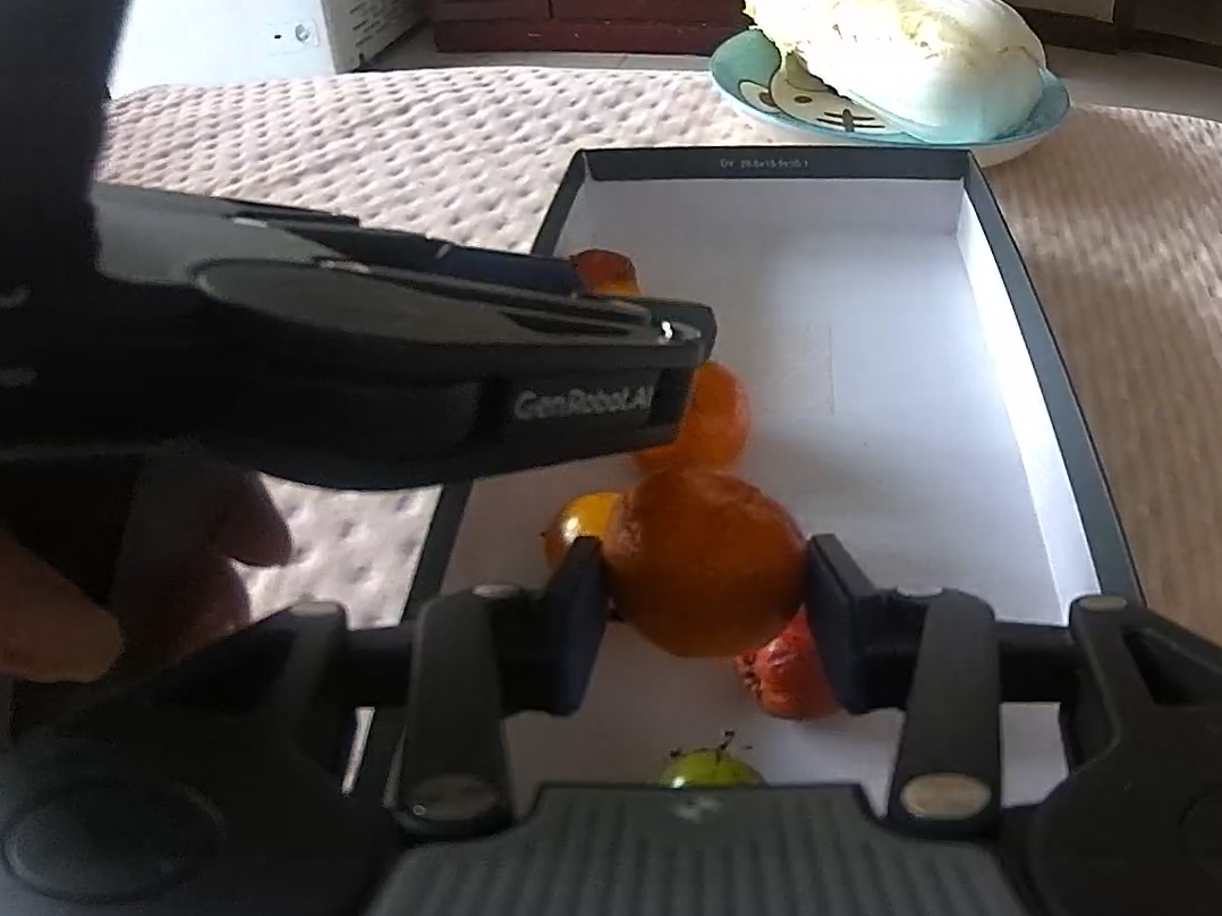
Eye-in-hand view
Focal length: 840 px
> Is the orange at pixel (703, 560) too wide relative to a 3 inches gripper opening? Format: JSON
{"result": false}
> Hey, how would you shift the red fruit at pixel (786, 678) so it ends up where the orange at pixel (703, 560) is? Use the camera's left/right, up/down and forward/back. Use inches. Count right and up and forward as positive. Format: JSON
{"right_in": -0.7, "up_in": 1.7, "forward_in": -2.1}
